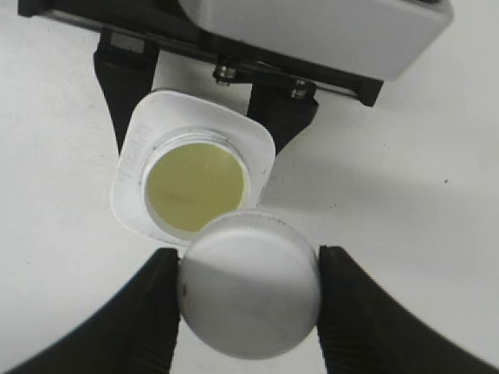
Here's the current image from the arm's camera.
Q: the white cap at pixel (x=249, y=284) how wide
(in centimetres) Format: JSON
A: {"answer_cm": 3.7}
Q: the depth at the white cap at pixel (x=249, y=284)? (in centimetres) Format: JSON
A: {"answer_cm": 11.0}
